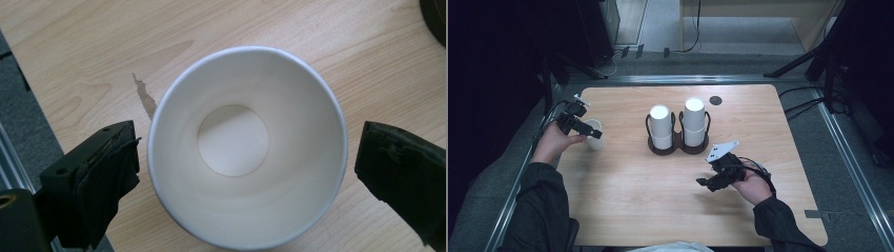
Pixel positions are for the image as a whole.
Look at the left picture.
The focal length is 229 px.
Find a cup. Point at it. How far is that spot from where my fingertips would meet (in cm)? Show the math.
Where the fingertips would meet: pixel (243, 130), depth ~ 11.2 cm
Cup: pixel (247, 209), depth ~ 11.3 cm
Forward = object depth - fingertip depth = 11.3 - 11.2 = 0.1 cm
Right of the fingertips ~ 0.2 cm
Down from the fingertips ~ 3.9 cm
Total distance = sqrt(forward**2 + right**2 + down**2) = sqrt(0.1**2 + 0.2**2 + 3.9**2) = 3.9 cm
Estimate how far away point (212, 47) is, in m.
0.18
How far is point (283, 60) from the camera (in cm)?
8.9
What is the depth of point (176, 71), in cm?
17.6
